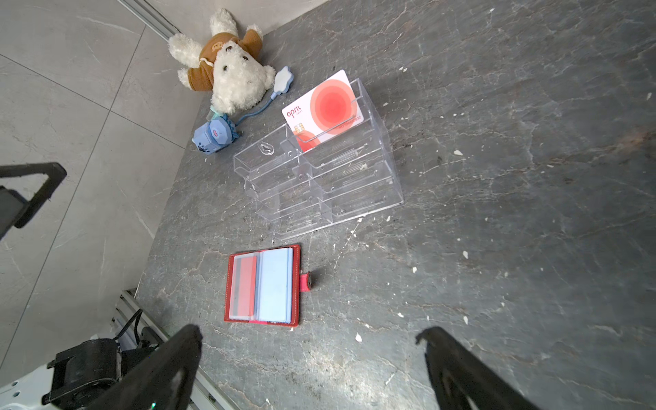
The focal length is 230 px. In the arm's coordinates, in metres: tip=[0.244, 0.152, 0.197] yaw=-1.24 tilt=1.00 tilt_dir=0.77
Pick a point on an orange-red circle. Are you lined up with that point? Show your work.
Orange-red circle: pixel (325, 106)
Going straight down, the gripper lands at: (412, 318)
Error right in the picture ≈ -0.041 m
Error up in the picture ≈ 0.213 m
Picture right, in the arm's axes = (cos(yaw), sin(yaw)) = (cos(-1.24), sin(-1.24)) = (0.325, -0.946)
Picture up, in the arm's axes = (-sin(yaw), cos(yaw)) = (0.946, 0.325)
Move = error right × picture right + error up × picture up = -0.041 × (0.325, -0.946) + 0.213 × (0.946, 0.325) = (0.188, 0.108) m
Target = tip + move = (0.244, 0.152) + (0.188, 0.108) = (0.432, 0.260) m
Distance to move = √(0.188² + 0.108²) = 0.217 m
Lined up (within 0.02 m)? 0.217 ≥ 0.02, so no
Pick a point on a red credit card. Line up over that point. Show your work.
Red credit card: pixel (244, 284)
Going straight down, the gripper lands at: (412, 318)
Error right in the picture ≈ -0.251 m
Error up in the picture ≈ 0.046 m
Picture right, in the arm's axes = (cos(yaw), sin(yaw)) = (cos(-1.24), sin(-1.24)) = (0.325, -0.946)
Picture up, in the arm's axes = (-sin(yaw), cos(yaw)) = (0.946, 0.325)
Move = error right × picture right + error up × picture up = -0.251 × (0.325, -0.946) + 0.046 × (0.946, 0.325) = (-0.038, 0.252) m
Target = tip + move = (0.244, 0.152) + (-0.038, 0.252) = (0.206, 0.404) m
Distance to move = √((-0.038)² + 0.252²) = 0.255 m
Lined up already (within 0.02 m)? 0.255 ≥ 0.02, so no
